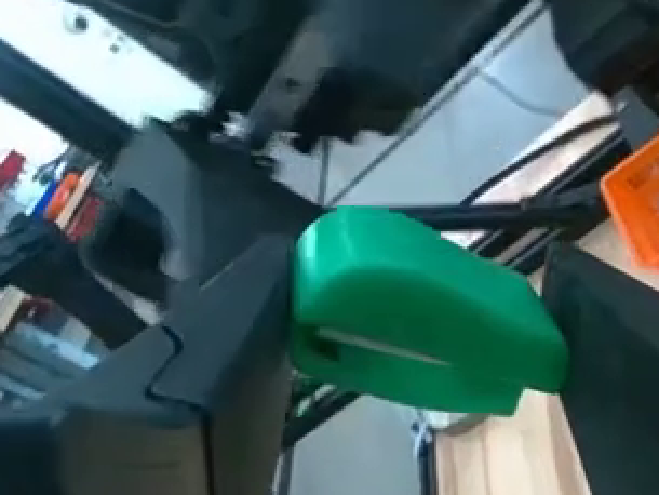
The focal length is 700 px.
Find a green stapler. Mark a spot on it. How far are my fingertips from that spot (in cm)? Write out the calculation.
Where the fingertips would meet: at (422, 267), depth ≈ 10.9 cm
Green stapler: at (424, 323), depth ≈ 9.0 cm
Forward = object depth − fingertip depth = 9.0 − 10.9 = -1.9 cm
Right of the fingertips ≈ -0.2 cm
Down from the fingertips ≈ 0.4 cm
Straight-line distance = √(forward² + right² + down²) = √((-1.9)² + (-0.2)² + 0.4²) = 2.0 cm
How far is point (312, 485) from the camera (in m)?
2.12
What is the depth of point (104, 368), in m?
0.07
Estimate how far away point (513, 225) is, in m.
0.66
